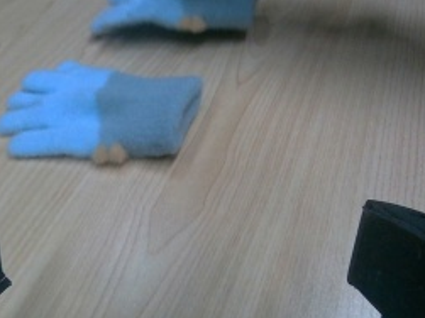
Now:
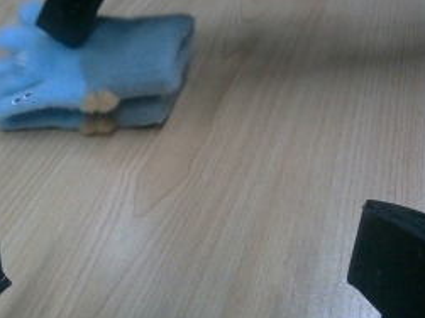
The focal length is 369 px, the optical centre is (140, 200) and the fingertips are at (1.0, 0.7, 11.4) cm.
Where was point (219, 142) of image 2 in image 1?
[234, 175]
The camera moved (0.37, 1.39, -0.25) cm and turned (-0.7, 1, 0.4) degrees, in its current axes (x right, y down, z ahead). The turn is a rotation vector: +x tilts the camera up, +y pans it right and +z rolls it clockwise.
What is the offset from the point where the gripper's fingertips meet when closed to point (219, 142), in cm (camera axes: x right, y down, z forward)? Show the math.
In image 1: (234, 175)
Lens distortion: small
Corrected for the turn = (234, 175) rotated by (0.7, -1, -0.4) degrees = (227, 170)
Parallax in y = 170 - 142 = 28 px
Pixels from centre = 170 - 200 = -30 px
Depth = (focal length * move down - pixels from centre * move ahead) / parallax = (369 * 1.39 - (-30) * (-0.25)) / 28 = (512.91 - 7.5) / 28 = 505.41 / 28 = 18.1 cm
Right of the camera = (x - centre x) * depth / focal length = (219 - 140) * 18.1 / 369 = 3.9 cm
Down from the camera = (y - centre y) * depth / focal length = (142 - 200) * 18.1 / 369 = -2.8 cm
Offset = (right, down, depth) - fingertips = (3.9, -2.8, 18.1) - (1.0, 0.7, 11.4) = (2.9, -3.5, 6.7) cm
Between the fingers? no
